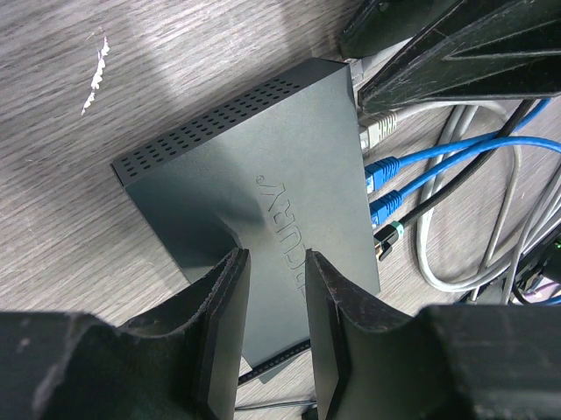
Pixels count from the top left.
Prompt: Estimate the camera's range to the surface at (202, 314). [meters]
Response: Looks like 0.077 meters.

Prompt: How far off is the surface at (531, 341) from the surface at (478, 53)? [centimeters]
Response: I'd say 12.5 centimeters.

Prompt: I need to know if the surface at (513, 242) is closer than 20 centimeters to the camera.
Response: no

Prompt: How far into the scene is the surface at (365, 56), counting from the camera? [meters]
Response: Roughly 0.162 meters.

